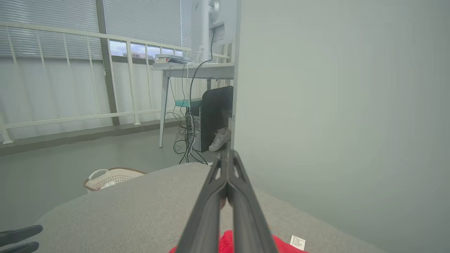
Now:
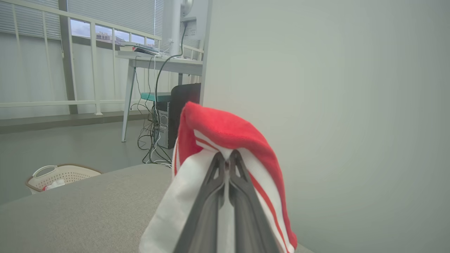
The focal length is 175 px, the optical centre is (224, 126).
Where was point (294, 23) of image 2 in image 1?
[327, 10]
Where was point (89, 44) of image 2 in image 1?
[126, 61]
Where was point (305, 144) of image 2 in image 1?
[350, 133]
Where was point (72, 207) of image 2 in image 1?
[133, 198]
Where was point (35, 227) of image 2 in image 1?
[104, 215]
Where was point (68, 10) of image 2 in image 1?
[107, 33]
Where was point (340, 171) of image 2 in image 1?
[393, 158]
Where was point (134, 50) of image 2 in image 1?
[167, 61]
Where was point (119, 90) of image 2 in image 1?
[154, 101]
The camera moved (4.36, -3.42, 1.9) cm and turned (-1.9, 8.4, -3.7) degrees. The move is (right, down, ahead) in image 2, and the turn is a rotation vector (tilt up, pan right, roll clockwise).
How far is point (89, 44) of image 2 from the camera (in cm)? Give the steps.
Match in image 1: (126, 61)
Lens distortion: small
With the camera's turn undone = (126, 61) rotated by (1.9, -8.4, 3.7) degrees = (93, 39)
Disparity in y = 39 - 44 = -5 px, too small to triangulate
Estimated depth ≈ 156.5 cm
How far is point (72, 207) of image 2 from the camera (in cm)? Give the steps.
Match in image 1: (133, 198)
Lens distortion: too large to triangulate
Estimated depth ≈ 39.0 cm
